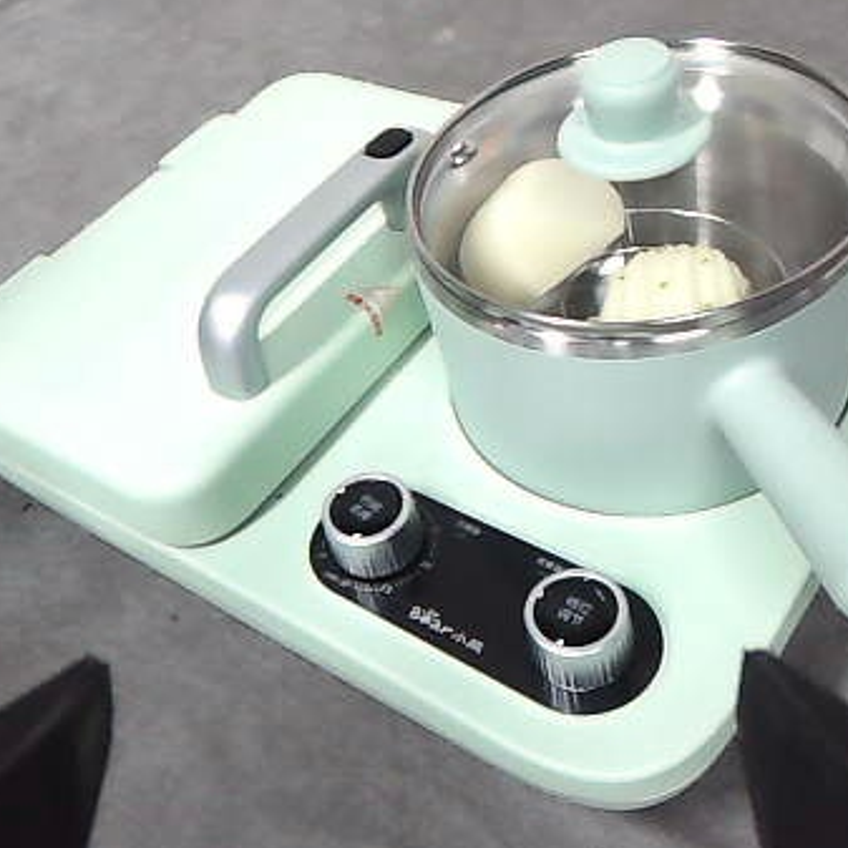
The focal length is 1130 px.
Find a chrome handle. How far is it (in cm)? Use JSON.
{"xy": [371, 177], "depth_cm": 44.4}
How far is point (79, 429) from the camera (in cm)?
43.6
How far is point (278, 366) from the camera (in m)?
0.427
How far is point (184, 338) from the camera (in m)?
0.455
